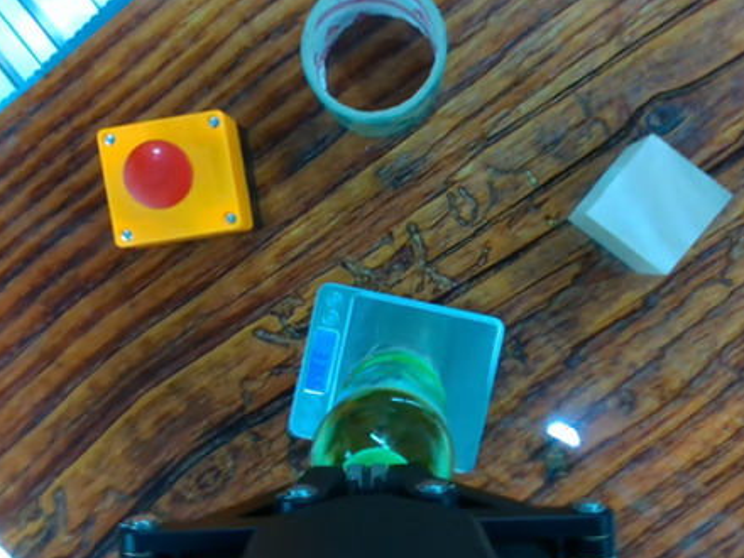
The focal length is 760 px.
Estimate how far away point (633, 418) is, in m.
0.508
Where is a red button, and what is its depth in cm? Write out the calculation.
Location: (156, 163)
Opposite edges: (124, 175), (191, 175)
Apparent span = 191 - 124 = 67 px
Physical span ≈ 3.7 cm
Depth = focal length · physical span / apparent span = 760 · 3.7 / 67 = 42.0 cm
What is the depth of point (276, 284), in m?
0.518
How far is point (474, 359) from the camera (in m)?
0.502
